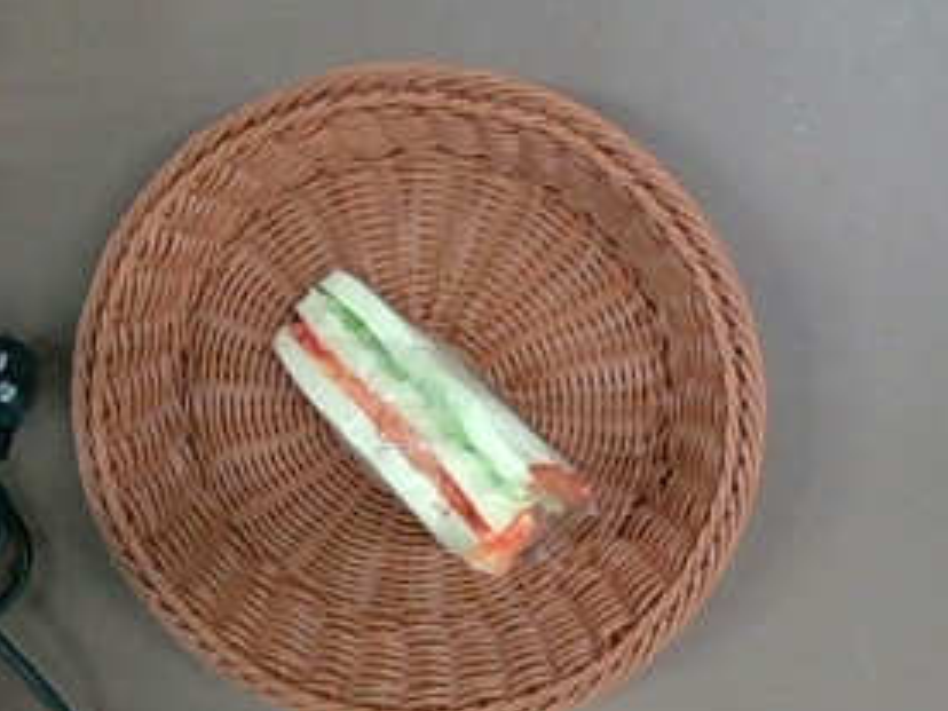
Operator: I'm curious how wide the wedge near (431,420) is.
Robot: It measures about 5.4 cm.
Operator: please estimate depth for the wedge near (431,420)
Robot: Somewhere near 51.3 cm.
